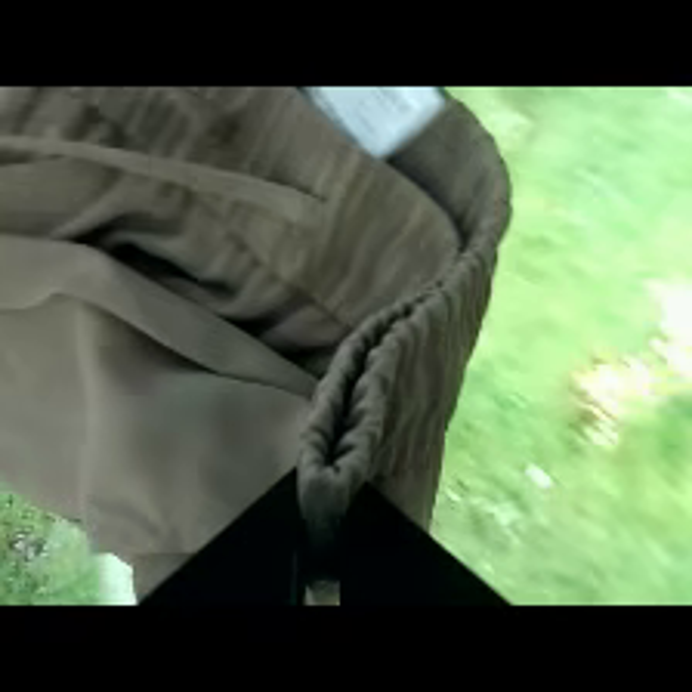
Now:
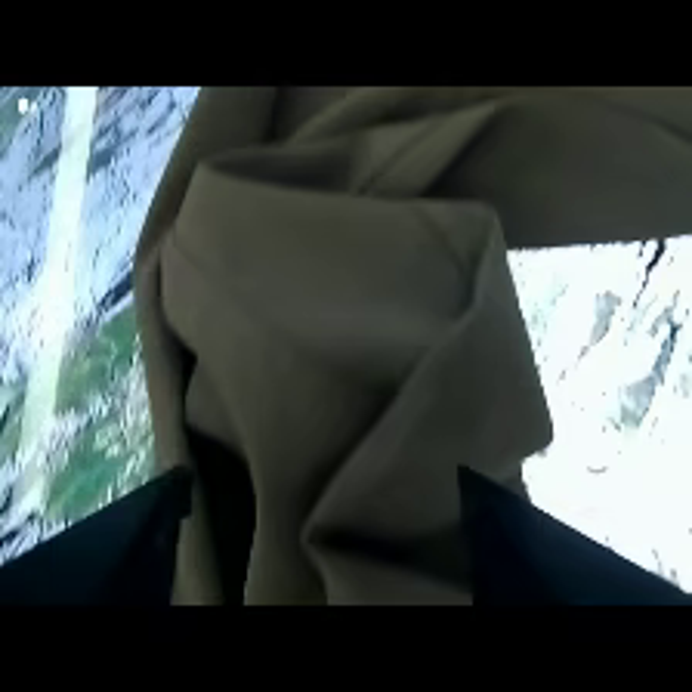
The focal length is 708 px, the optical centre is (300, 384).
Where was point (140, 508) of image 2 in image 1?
on the gripper
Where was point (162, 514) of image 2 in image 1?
on the gripper
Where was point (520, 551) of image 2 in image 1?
on the gripper
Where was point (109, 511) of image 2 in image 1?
on the gripper
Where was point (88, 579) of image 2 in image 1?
on the gripper
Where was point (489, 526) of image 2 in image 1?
on the gripper
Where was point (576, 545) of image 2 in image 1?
on the gripper
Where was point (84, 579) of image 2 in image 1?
on the gripper
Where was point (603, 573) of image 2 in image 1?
on the gripper
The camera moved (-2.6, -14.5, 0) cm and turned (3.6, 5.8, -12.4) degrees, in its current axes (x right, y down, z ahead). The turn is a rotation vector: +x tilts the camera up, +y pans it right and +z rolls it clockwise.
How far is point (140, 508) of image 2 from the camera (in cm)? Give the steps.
Same point in image 1: it moves with the camera, so can't triangulate
Depth by eye: about 13.8 cm
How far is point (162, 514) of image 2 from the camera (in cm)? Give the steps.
Same point in image 1: it moves with the camera, so can't triangulate
Depth by eye: about 14.3 cm
